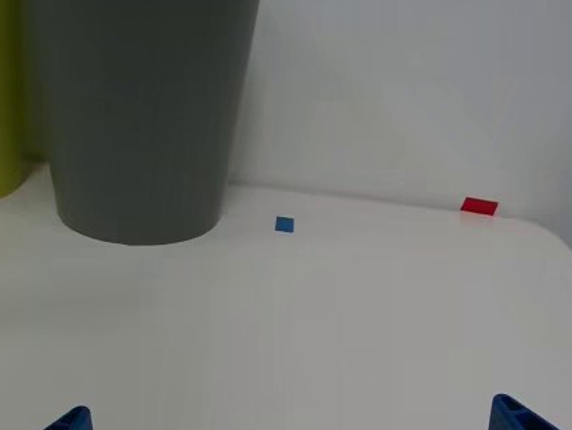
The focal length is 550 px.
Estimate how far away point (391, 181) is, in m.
0.68
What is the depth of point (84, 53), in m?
0.40
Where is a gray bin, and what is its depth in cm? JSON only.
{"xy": [138, 97], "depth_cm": 42.1}
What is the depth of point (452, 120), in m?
0.64
